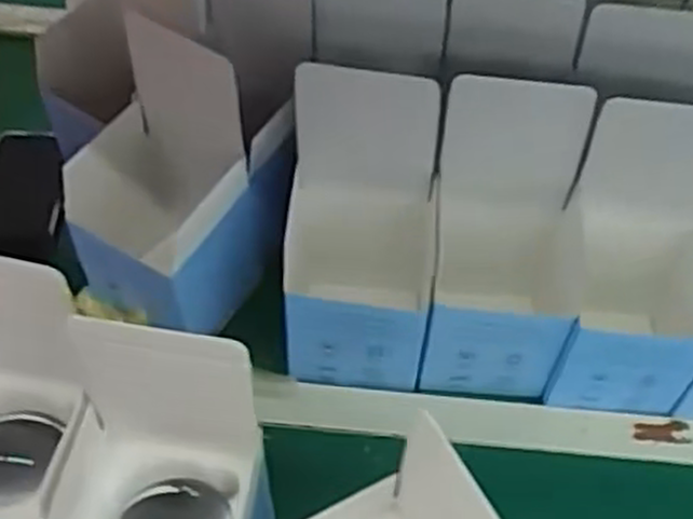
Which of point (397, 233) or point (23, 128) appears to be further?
point (23, 128)

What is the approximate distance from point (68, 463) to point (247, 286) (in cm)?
25.5

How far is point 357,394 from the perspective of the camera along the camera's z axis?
27.87 inches

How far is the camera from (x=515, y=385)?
692 millimetres

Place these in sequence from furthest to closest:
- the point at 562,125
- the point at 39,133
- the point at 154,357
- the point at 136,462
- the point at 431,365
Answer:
the point at 39,133
the point at 431,365
the point at 562,125
the point at 136,462
the point at 154,357

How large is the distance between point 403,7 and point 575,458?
14.94 inches

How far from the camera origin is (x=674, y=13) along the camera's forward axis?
24.33 inches

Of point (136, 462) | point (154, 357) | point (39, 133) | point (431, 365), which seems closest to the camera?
point (154, 357)

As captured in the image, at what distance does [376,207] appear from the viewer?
68.2cm

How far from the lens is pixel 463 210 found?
2.231 ft

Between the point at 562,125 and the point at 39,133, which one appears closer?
the point at 562,125

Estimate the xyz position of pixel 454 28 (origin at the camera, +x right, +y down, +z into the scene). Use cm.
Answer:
(8.5, -17.8, 68.2)

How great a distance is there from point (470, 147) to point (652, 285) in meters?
0.21

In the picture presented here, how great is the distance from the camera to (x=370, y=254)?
2.422 feet

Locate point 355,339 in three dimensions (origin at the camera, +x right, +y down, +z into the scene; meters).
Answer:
(0.008, 0.062, 0.664)

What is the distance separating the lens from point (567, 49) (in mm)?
676

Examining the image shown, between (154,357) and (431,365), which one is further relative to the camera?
(431,365)

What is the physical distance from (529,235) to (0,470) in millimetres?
422

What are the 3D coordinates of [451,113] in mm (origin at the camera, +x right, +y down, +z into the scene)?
(75, -103, 618)

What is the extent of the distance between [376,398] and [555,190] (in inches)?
8.67

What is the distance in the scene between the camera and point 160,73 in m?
0.65

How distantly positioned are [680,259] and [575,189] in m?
0.11

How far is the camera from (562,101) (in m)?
0.60
